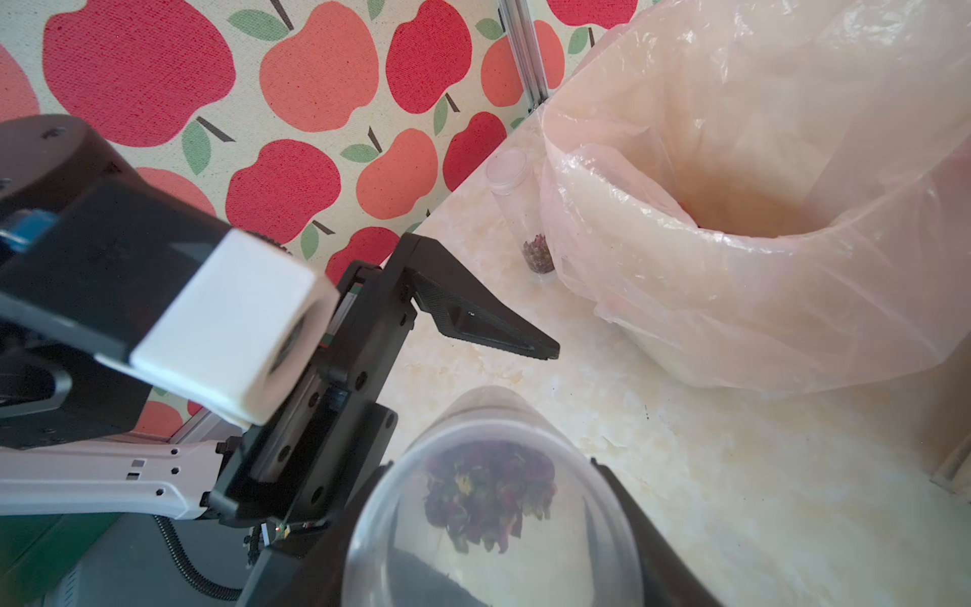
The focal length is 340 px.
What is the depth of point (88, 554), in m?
0.588
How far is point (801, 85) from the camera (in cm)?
26.3
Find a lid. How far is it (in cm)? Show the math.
Position in the image: (507, 167)
Edge pixels: (488, 183), (527, 157)
Size in the image = sqrt((527 - 488)**2 + (183 - 157)**2) = 47 px
Actual size ~ 5.2 cm
Distance = focal length * actual size / size in the image = 340 * 5.2 / 47 = 37.6 cm
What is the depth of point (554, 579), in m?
0.075
